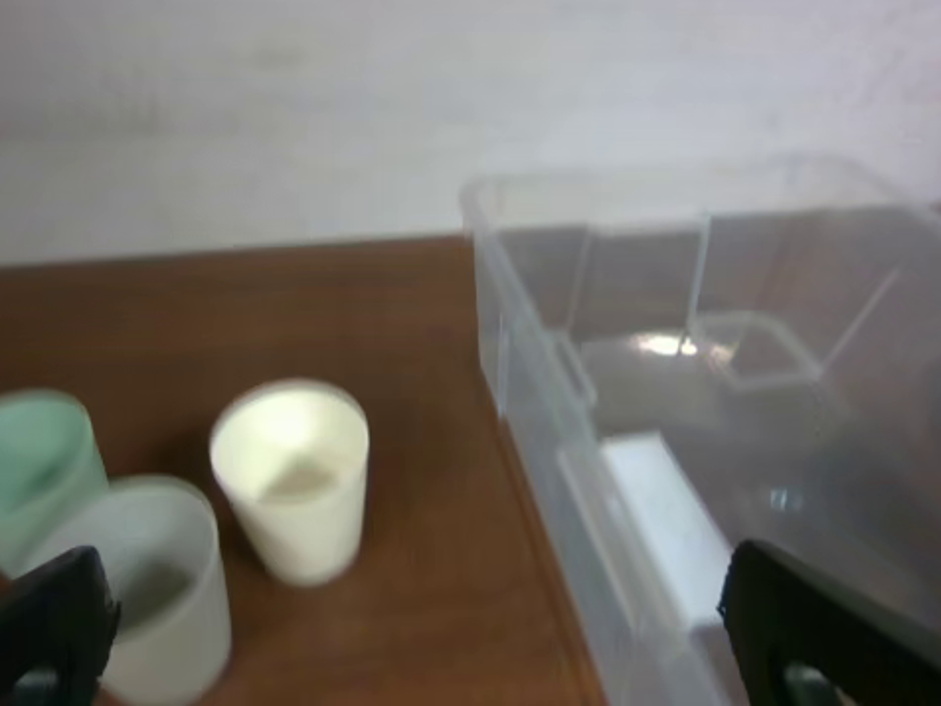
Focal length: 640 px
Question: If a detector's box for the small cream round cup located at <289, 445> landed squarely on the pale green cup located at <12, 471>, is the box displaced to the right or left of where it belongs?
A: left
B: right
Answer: A

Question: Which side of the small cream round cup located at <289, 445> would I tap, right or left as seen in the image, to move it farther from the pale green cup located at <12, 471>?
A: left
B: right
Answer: A

